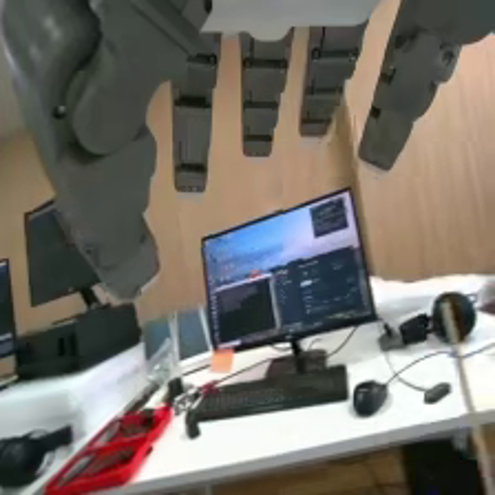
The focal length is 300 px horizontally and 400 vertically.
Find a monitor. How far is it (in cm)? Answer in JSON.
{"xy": [301, 272], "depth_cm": 98.5}
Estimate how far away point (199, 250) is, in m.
2.743
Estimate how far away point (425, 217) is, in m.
2.263
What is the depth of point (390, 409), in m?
0.634
